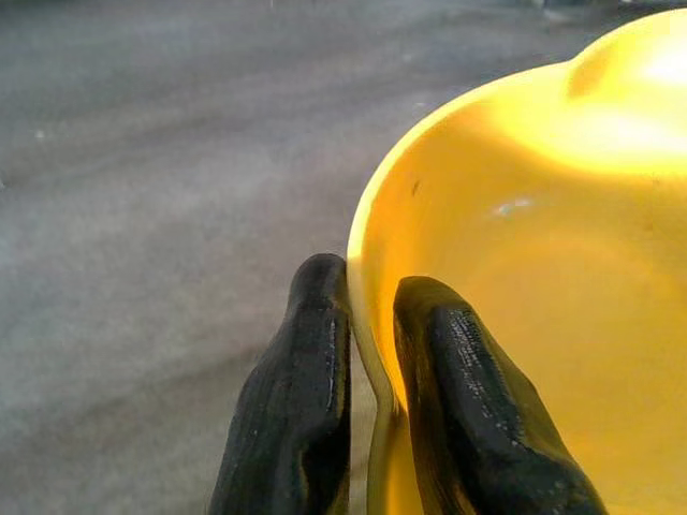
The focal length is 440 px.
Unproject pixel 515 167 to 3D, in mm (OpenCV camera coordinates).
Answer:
(54, -28, 138)

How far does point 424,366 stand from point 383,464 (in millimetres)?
22

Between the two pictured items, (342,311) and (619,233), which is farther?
(619,233)

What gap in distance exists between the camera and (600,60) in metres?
0.118

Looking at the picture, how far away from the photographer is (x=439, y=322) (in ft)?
0.238

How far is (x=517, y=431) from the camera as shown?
5.8 cm

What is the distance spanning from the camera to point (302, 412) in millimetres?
59

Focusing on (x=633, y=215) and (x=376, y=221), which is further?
(x=633, y=215)

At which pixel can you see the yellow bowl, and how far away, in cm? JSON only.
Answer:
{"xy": [537, 268], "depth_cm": 14.5}

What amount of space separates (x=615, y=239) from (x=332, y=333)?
11.9cm

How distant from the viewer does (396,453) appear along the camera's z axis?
0.079m

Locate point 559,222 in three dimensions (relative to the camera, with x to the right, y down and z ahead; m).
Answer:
(0.072, -0.011, 0.146)

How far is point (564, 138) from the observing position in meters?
0.134

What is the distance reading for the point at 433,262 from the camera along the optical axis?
0.450 feet

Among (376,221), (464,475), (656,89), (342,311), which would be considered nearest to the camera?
(464,475)

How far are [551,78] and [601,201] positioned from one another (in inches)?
1.90

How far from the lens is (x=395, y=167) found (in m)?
0.105
